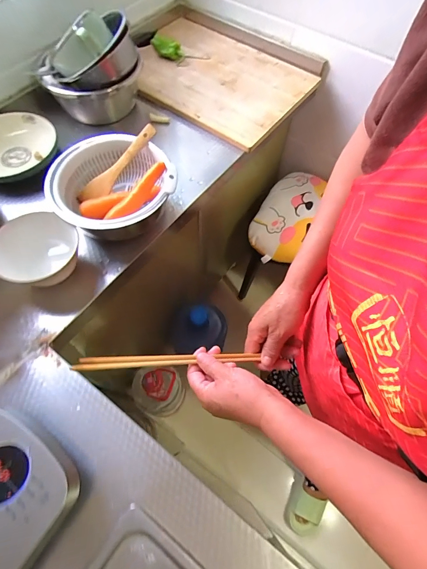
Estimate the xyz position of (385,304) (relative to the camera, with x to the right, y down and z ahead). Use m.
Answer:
(0.119, 0.014, 0.212)

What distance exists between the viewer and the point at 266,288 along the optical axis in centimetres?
143.4

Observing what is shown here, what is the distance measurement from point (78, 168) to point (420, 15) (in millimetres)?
563

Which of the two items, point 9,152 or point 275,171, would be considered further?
point 275,171

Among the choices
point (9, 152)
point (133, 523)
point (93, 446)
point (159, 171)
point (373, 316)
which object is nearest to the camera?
point (373, 316)

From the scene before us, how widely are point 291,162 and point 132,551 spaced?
1.07m

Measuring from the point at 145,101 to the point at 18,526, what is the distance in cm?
85.9

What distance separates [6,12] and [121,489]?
95.5 cm

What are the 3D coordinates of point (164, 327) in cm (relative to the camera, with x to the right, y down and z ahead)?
(-17.4, 15.1, 108.5)

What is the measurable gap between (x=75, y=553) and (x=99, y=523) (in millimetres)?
39

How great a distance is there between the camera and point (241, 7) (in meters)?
0.87

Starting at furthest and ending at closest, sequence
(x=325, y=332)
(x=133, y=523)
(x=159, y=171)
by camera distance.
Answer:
1. (x=159, y=171)
2. (x=133, y=523)
3. (x=325, y=332)

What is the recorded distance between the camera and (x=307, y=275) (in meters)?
0.40

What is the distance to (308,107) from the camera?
2.942ft

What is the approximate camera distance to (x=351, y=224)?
244 millimetres

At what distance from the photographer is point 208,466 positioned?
109.0cm

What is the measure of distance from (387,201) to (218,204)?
2.825 ft

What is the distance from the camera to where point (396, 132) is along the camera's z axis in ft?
0.72

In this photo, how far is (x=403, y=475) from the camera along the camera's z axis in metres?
0.27

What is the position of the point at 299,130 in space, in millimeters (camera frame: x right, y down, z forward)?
(270, -481, 958)

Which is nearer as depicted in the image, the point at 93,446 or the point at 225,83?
the point at 93,446

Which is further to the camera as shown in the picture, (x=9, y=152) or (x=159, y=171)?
(x=9, y=152)

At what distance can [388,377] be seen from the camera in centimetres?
20.5
